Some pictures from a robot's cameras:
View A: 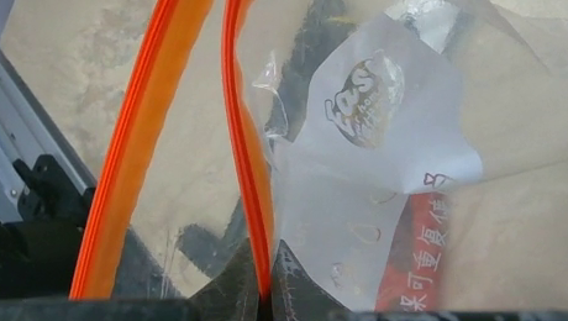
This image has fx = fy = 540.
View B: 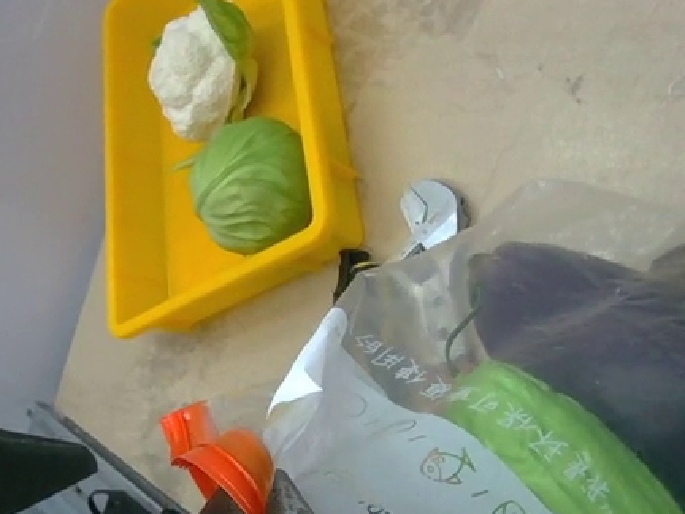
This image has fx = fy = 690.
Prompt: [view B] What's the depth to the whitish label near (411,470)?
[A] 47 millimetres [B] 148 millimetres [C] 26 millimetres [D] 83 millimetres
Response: B

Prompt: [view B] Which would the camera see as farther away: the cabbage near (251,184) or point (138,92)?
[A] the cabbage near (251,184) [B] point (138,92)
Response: B

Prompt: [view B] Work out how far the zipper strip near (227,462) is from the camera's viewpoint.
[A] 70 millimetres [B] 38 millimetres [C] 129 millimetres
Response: C

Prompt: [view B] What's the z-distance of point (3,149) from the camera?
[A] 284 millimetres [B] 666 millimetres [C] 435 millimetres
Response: B

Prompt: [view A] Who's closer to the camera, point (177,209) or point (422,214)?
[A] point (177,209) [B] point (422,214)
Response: B

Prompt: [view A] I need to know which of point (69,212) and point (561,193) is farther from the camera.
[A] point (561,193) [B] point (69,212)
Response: B

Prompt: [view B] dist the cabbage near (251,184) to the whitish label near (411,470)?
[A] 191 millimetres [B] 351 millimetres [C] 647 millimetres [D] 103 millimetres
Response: B

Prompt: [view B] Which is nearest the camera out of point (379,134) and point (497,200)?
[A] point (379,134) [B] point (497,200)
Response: B

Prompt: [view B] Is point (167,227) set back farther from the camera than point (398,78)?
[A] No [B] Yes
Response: B

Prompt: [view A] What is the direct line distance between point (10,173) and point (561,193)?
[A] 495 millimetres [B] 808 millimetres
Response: A

